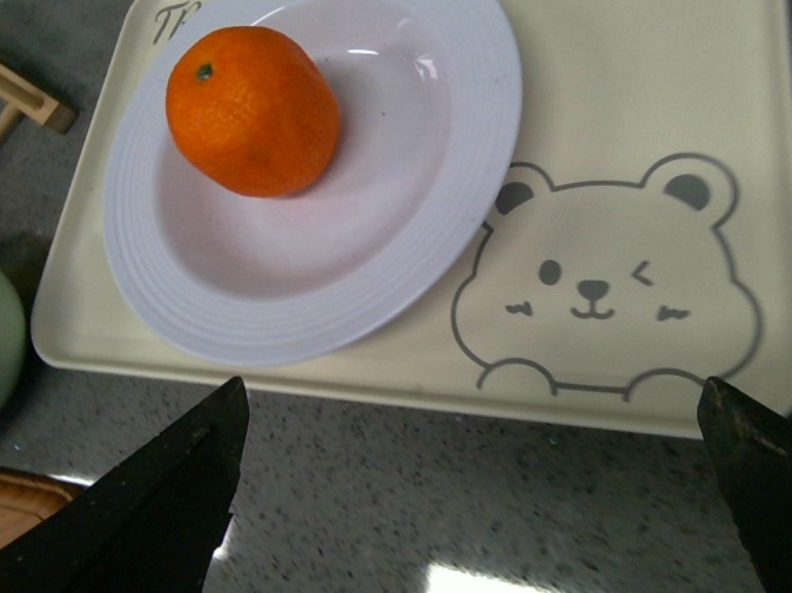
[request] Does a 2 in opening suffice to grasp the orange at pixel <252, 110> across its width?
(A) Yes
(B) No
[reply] B
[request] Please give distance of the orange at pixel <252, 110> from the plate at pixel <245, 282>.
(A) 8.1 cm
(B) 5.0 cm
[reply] A
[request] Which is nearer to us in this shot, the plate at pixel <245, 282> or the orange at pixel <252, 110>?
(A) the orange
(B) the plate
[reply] A
